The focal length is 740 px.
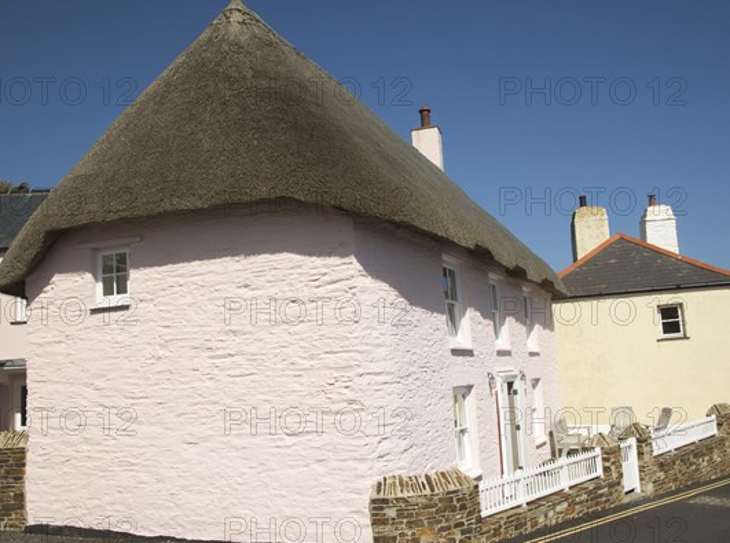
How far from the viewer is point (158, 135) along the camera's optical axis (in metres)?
11.3

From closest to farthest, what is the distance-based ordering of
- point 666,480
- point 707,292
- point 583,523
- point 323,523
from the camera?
point 323,523 → point 583,523 → point 666,480 → point 707,292

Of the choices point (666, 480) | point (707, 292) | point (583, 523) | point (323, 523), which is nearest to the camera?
point (323, 523)

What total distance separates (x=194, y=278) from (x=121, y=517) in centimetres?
369

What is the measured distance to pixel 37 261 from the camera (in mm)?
11870

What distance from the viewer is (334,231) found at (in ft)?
33.6

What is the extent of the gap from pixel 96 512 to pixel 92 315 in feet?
9.67

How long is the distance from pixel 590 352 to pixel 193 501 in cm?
1406

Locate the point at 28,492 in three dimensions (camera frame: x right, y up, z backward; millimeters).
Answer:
(-5315, -3492, -11631)

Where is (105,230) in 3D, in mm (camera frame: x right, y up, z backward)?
(-4006, 636, -11372)

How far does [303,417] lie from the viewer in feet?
33.0

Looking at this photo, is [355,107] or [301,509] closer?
[301,509]

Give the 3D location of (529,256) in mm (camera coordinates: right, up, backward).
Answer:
(4126, 379, -18535)

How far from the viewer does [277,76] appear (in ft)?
39.1

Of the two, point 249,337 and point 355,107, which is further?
point 355,107

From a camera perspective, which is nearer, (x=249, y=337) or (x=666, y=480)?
(x=249, y=337)

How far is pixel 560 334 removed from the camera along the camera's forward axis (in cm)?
2169

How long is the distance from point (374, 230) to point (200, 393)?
11.2 ft

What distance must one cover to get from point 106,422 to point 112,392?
46 cm

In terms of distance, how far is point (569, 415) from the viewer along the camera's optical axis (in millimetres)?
21194

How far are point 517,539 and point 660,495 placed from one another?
5551 millimetres

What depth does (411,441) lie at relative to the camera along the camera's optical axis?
10594 millimetres

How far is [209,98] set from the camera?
11.4 meters
